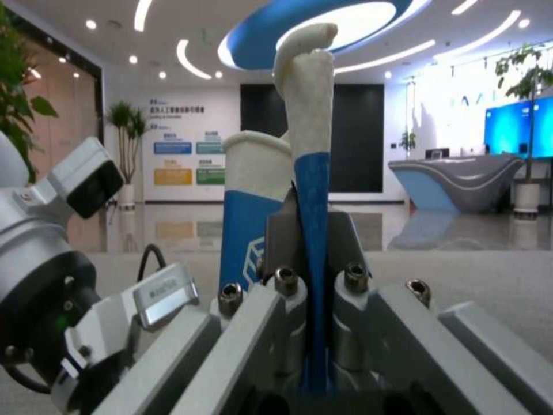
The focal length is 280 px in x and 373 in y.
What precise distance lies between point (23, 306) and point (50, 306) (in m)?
0.015

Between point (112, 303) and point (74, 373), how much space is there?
37 millimetres

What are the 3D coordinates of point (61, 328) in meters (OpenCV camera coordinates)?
(-0.156, 0.066, 0.200)

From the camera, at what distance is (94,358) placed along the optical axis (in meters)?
0.183

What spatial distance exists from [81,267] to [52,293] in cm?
2.1

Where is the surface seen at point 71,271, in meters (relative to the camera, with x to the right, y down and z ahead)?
(-0.151, 0.035, 0.203)

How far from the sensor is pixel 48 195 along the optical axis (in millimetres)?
213

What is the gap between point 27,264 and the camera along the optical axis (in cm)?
19.4

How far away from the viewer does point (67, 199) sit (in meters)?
0.213

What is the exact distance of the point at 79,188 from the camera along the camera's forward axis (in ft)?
0.709

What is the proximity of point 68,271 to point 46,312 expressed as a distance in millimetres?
27

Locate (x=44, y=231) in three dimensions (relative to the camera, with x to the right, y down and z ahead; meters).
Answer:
(-0.172, 0.014, 0.205)

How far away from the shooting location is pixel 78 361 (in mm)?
180

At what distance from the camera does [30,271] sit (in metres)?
0.194

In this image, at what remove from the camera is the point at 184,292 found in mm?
218

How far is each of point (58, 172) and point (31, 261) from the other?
0.054m

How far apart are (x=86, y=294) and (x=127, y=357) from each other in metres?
0.050

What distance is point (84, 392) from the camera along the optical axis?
18.4cm
